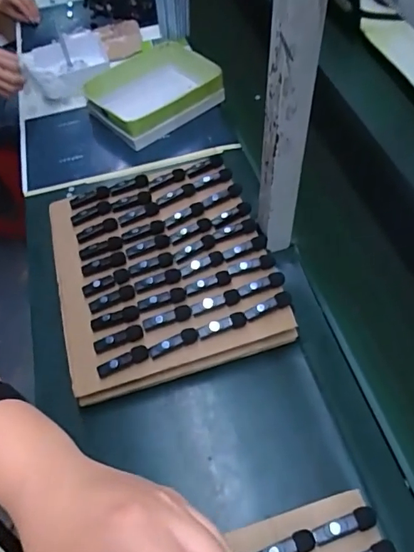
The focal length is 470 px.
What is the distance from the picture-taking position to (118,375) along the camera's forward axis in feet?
1.957

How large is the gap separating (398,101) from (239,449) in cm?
80.0

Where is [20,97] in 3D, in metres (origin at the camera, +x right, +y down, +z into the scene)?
(-0.401, -0.384, 1.013)

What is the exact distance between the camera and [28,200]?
2.811 ft

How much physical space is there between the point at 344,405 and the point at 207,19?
0.919 m

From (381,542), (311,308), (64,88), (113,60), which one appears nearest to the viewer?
(381,542)

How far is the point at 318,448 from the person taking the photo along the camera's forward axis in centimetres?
55.9

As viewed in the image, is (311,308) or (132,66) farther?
(132,66)

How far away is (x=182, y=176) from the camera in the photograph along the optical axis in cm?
76.6

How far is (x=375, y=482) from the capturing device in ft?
1.721

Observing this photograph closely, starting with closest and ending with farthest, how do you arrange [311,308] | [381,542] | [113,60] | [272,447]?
[381,542] < [272,447] < [311,308] < [113,60]

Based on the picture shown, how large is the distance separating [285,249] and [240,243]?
8.5cm

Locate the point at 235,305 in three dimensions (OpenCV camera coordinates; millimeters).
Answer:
(38, 39, 628)

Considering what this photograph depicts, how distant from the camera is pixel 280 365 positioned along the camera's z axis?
62.8cm

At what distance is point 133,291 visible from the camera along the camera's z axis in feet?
2.142

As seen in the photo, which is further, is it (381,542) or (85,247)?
(85,247)

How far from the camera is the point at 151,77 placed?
39.42 inches

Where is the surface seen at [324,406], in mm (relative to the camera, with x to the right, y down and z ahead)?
(147, 163, 586)

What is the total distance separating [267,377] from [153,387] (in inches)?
6.03

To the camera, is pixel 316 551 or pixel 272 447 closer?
pixel 316 551

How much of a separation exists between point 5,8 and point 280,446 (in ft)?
4.227

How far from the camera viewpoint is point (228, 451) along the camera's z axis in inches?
22.50

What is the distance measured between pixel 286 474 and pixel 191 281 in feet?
0.894
